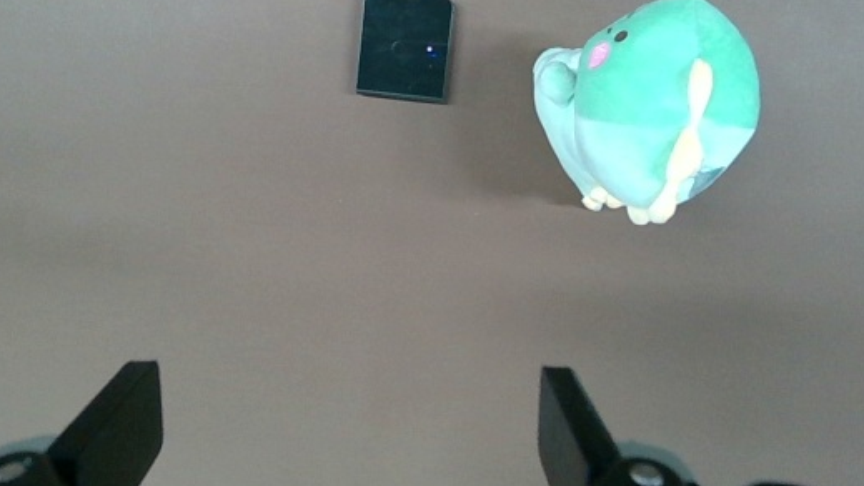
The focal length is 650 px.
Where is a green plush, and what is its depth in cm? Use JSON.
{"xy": [648, 110], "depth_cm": 35.6}
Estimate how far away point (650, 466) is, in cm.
10.5
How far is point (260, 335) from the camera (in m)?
0.575
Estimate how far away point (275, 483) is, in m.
0.591
